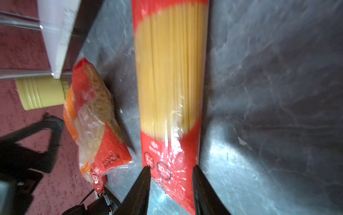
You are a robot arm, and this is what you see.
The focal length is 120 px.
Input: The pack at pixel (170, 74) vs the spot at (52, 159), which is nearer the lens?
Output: the pack at pixel (170, 74)
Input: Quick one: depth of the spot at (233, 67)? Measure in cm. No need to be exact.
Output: roughly 9 cm
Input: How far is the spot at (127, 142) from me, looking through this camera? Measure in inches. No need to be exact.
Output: roughly 10 in
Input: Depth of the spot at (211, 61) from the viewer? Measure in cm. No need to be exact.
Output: roughly 10 cm
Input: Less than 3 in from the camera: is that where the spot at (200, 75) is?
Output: no
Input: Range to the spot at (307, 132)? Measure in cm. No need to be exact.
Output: roughly 7 cm
